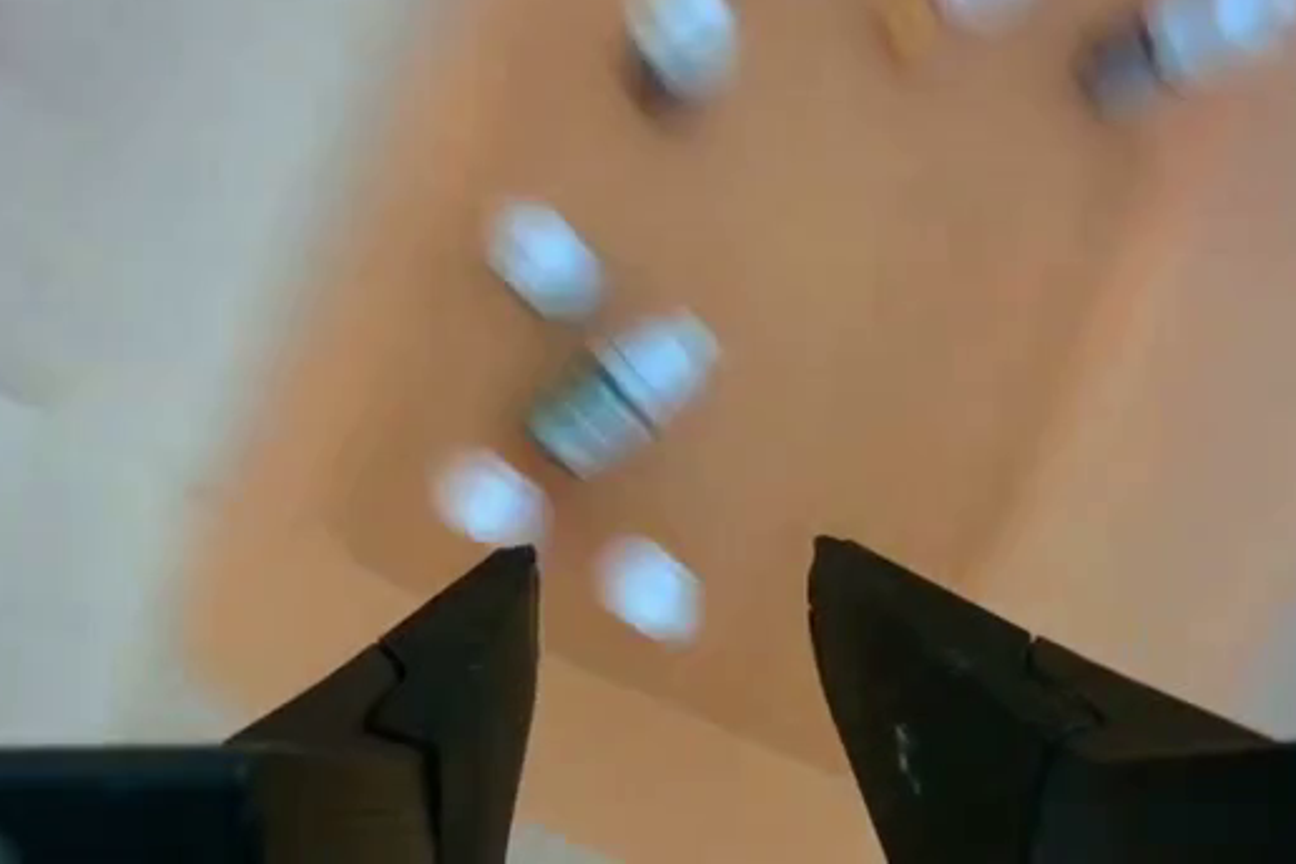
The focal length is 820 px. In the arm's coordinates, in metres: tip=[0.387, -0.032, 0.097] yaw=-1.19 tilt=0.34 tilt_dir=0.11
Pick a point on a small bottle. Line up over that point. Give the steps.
Small bottle: pixel (631, 385)
Spot straight below the gripper: (597, 486)
Gap right in the picture ≈ 0.006 m
Gap up in the picture ≈ 0.026 m
Picture right, in the arm's axes = (cos(yaw), sin(yaw)) = (cos(-1.19), sin(-1.19)) = (0.372, -0.928)
Picture up, in the arm's axes = (-sin(yaw), cos(yaw)) = (0.928, 0.372)
Move = gap right × picture right + gap up × picture up = 0.006 × (0.372, -0.928) + 0.026 × (0.928, 0.372) = (0.026, 0.004) m
Target = tip + move = (0.387, -0.032) + (0.026, 0.004) = (0.413, -0.028) m
Distance to move = √(0.026² + 0.004²) = 0.026 m
Lined up before the move (within 0.02 m)? 0.026 ≥ 0.02, so no
